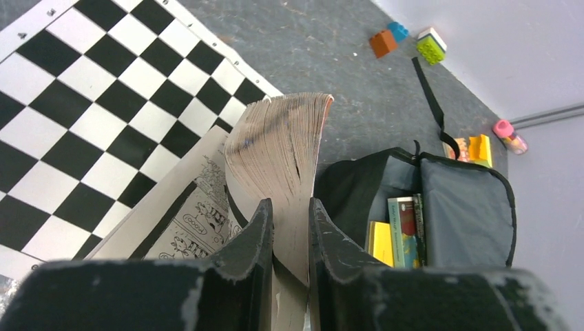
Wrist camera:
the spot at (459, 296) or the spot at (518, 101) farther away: The spot at (518, 101)
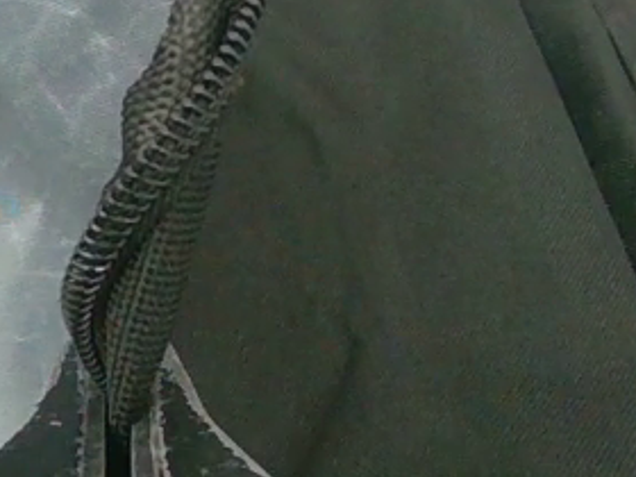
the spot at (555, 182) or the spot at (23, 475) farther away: The spot at (555, 182)
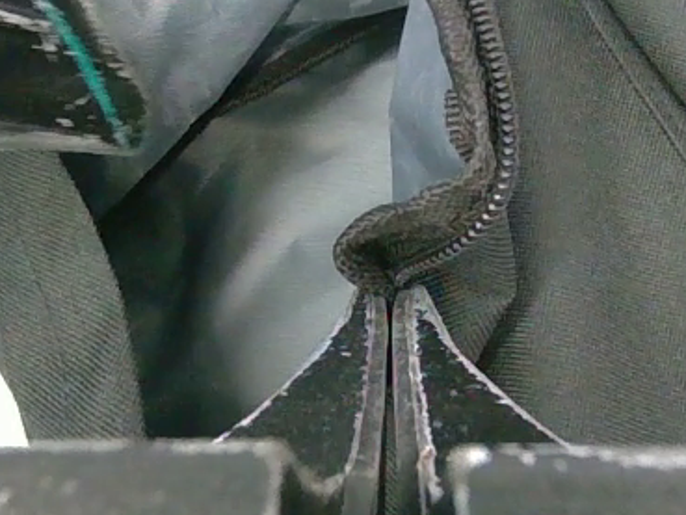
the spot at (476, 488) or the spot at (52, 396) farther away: The spot at (52, 396)
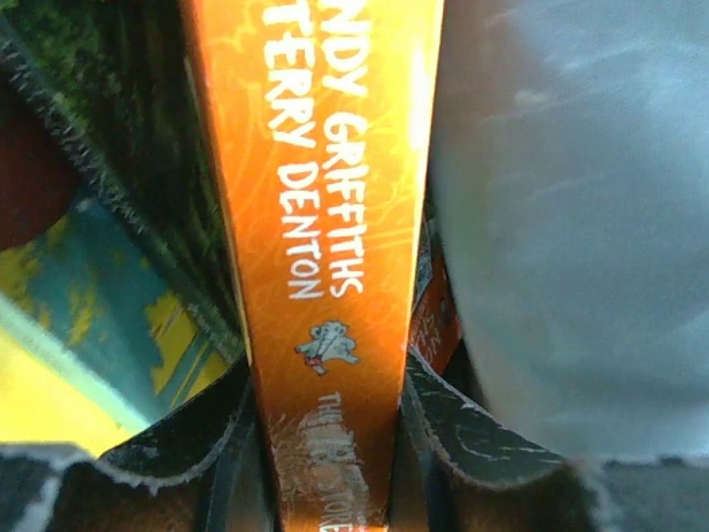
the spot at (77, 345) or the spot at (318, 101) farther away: The spot at (77, 345)
